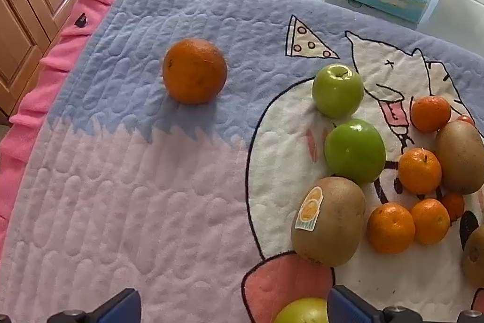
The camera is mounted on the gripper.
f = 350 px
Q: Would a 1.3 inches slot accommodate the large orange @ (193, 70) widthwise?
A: No
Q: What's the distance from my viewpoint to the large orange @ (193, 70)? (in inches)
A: 10.3
